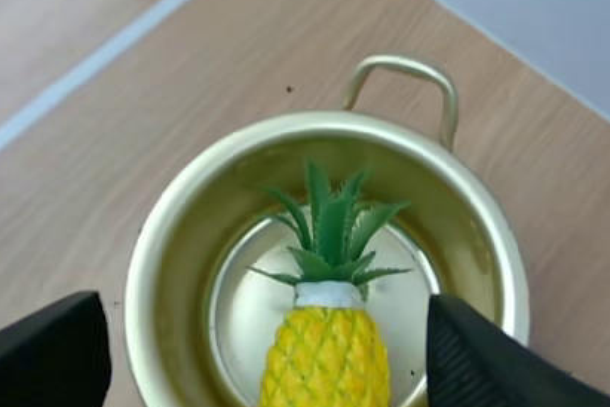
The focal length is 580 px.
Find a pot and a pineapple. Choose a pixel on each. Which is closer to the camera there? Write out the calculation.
Pot: pixel (204, 318), depth ~ 28.5 cm
Pineapple: pixel (325, 379), depth ~ 23.2 cm
Comparison: 23.2 < 28.5
Closer to the camera: pineapple
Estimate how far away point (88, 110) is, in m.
0.356
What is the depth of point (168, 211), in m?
0.253
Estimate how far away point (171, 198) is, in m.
0.255
